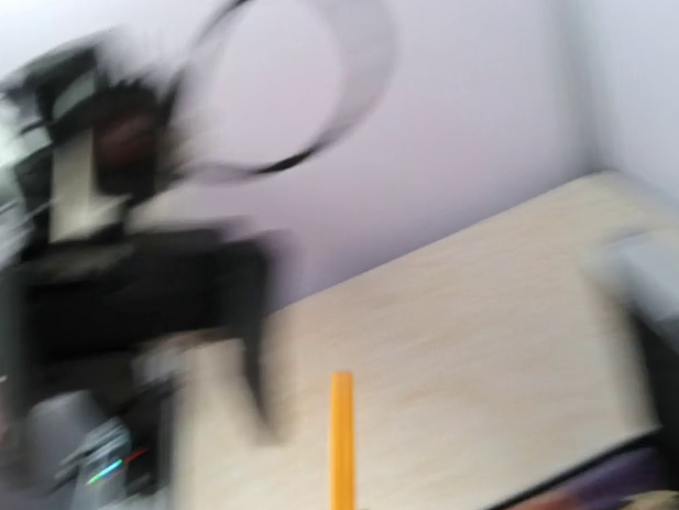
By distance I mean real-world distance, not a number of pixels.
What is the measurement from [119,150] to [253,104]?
0.60 metres

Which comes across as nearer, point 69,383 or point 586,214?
point 69,383

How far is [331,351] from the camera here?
0.73 m

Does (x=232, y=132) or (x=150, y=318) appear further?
(x=232, y=132)

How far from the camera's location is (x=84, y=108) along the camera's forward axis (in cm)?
17.4

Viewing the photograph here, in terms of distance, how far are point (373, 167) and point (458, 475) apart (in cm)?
48.1

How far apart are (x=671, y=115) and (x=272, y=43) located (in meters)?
0.53

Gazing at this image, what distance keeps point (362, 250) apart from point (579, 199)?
35.1 cm

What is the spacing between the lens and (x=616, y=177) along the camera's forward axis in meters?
0.82

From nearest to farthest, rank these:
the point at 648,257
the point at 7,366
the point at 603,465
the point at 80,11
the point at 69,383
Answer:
1. the point at 7,366
2. the point at 69,383
3. the point at 648,257
4. the point at 603,465
5. the point at 80,11

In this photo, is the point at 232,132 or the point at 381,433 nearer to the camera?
the point at 381,433

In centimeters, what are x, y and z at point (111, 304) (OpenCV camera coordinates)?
(-9.5, 2.1, 22.4)

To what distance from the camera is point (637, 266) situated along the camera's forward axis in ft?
1.04

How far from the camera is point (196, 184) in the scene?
0.79 metres

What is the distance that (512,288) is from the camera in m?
0.71

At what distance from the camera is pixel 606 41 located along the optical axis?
2.311 feet

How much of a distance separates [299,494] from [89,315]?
1.294 feet

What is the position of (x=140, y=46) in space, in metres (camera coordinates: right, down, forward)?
(-0.258, -0.270, 0.680)

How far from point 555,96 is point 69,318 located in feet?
2.76

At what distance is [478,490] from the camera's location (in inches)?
18.98

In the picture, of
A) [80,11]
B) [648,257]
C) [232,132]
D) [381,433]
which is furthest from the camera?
[232,132]

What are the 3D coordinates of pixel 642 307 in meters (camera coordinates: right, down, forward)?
(0.182, 0.032, 0.313)

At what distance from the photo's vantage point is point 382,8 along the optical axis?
743 millimetres
